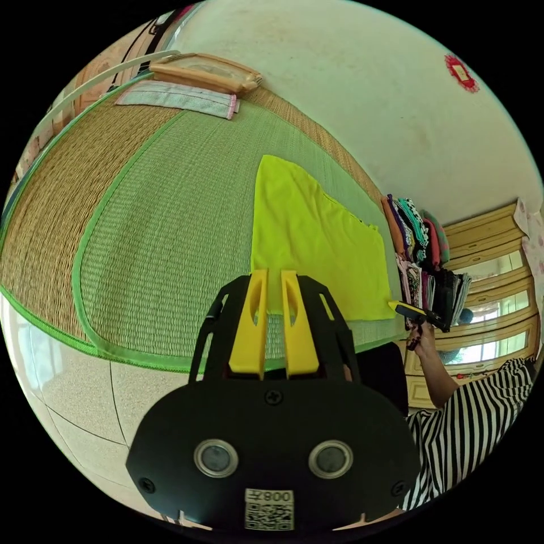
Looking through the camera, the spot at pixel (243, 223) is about 0.487 meters away.
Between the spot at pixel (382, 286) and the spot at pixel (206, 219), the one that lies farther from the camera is the spot at pixel (382, 286).
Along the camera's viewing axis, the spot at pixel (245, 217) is 0.495 meters out.
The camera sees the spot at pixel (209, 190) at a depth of 0.438 meters.
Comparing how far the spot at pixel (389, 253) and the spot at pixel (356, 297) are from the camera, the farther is the spot at pixel (389, 253).
